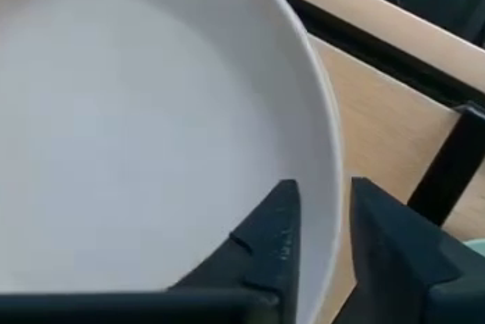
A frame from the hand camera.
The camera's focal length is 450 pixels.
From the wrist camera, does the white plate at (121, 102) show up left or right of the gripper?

left

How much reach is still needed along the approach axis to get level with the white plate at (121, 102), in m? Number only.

0.071

